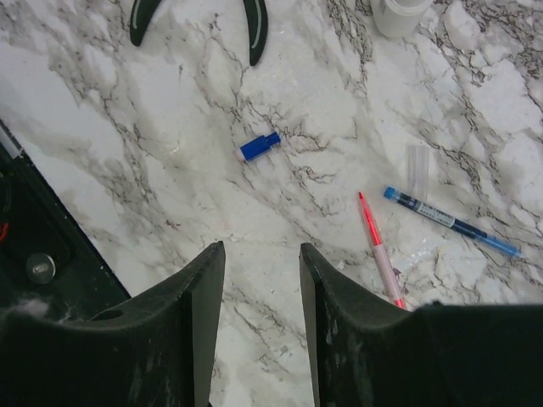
1. Is the blue pen at (391,194) at a distance of less than 10 inches from the tips of the gripper fingers?
Yep.
2. If I wanted my jaws lined up with the red pen at (379,252), how far would I slide sideways? Use a full sentence.
Measured sideways from the fingers, the position of the red pen at (379,252) is 3.6 inches right.
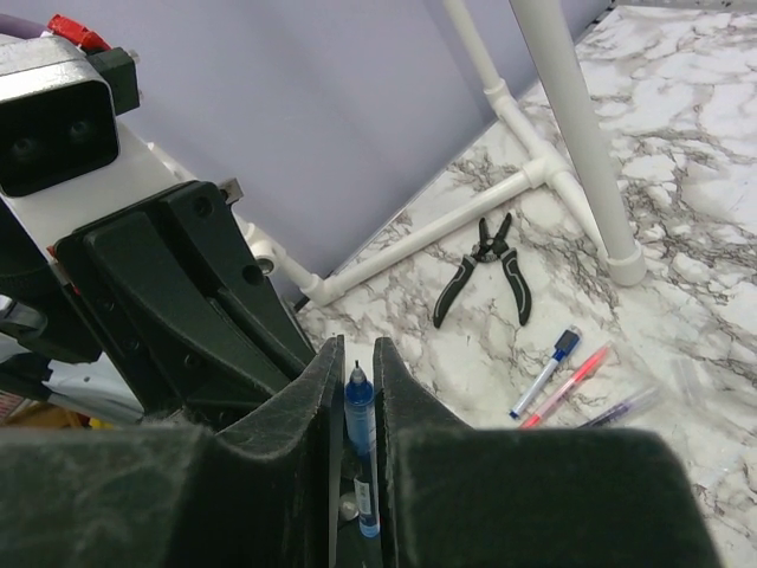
3. Is the red pen at (593,363) at a distance of less than 10 inches from the tips of the gripper fingers?
Nope.
4. If I wanted my jaws lined up with the blue pen at (569,340), how far would I slide sideways? Use a full sentence.
Measured sideways from the fingers, the position of the blue pen at (569,340) is 7.6 inches right.
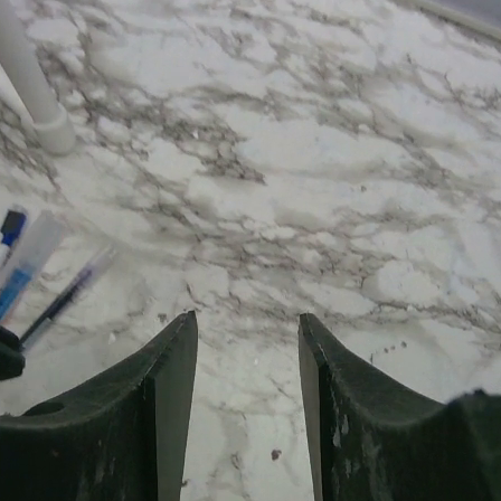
5. Is the white pipe at (8,29) at a distance of less than 20 inches from the tips of the gripper fingers?
Yep.
6. If I wanted my jaws lined up with the pen at (100,263), how far would I slide sideways? Use a full sentence.
Measured sideways from the fingers, the position of the pen at (100,263) is 5.6 inches left.
